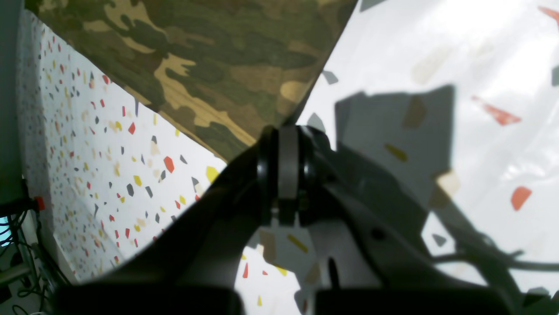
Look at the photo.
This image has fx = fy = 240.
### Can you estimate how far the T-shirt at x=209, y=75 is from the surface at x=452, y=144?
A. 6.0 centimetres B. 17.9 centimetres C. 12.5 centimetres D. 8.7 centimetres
C

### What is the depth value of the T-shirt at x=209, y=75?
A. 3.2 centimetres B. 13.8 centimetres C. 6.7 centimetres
B

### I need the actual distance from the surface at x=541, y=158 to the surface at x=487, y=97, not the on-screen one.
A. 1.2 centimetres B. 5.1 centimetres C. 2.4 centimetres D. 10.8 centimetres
C

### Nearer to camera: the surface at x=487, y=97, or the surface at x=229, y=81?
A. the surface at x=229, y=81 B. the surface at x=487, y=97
B

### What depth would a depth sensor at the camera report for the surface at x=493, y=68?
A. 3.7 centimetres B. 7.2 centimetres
B

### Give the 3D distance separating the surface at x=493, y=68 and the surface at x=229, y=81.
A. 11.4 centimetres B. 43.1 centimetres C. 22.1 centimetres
A

